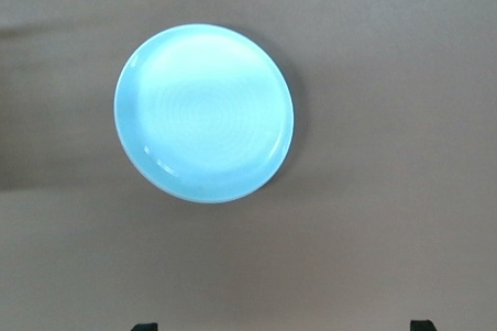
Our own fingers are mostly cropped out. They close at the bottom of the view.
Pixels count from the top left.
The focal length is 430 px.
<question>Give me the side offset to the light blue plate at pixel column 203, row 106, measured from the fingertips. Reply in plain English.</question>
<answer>The arm's lateral step to align the jaws with the light blue plate is 10.2 cm to the left.</answer>
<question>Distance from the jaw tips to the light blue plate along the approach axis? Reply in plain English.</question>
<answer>The along-axis distance from the fingertips to the light blue plate works out to 30.2 cm.</answer>
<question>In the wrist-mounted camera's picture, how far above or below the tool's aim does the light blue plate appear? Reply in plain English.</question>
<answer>The up/down offset of the light blue plate from the tool axis, in the tool frame, is 9.8 cm up.</answer>
